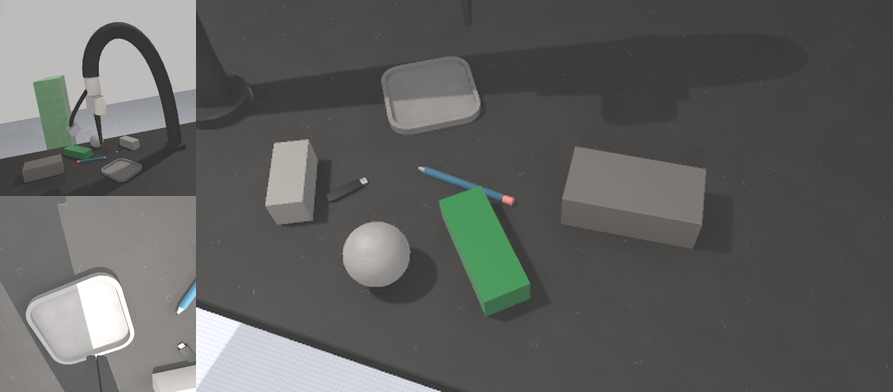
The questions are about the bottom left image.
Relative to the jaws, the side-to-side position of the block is 161 mm to the right.
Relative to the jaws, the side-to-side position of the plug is 160 mm to the right.
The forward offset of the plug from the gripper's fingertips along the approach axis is 123 mm.
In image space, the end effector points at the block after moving down.
